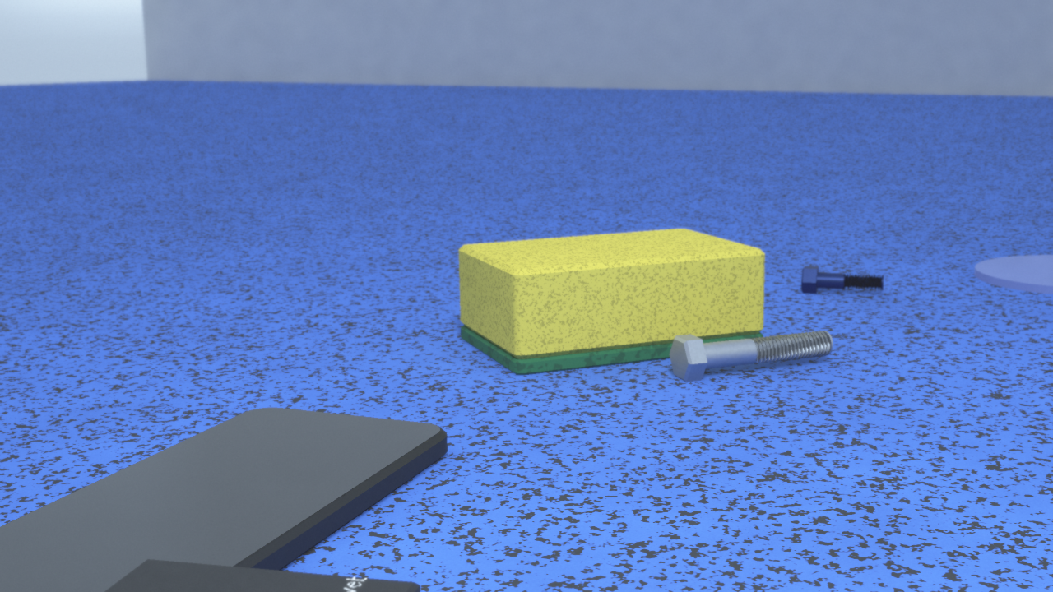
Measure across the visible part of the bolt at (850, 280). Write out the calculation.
Real size ≈ 3.9 cm
Edge pixels: (801, 280), (883, 280)
Size in pixels = 883 - 801 = 82 px
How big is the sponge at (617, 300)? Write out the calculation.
Real size ≈ 12.5 cm
Edge pixels: (460, 312), (763, 289)
Size in pixels = sqrt((763 - 460)^2 + (312 - 289)^2) = 304 px
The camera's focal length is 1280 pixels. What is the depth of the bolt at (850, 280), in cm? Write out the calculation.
Depth = focal length * real size / size in pixels = 1280 * 3.9 / 82 = 60.9 cm
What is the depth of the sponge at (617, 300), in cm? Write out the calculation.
Depth = focal length * real size / size in pixels = 1280 * 12.5 / 304 = 52.6 cm
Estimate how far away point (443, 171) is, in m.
1.27
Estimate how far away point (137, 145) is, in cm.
166.9
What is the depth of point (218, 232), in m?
0.88
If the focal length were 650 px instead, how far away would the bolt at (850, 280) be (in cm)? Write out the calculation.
Depth = focal length * real size / size in pixels = 650 * 3.9 / 82 = 30.9 cm
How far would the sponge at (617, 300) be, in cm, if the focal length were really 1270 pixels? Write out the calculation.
Depth = focal length * real size / size in pixels = 1270 * 12.5 / 304 = 52.2 cm
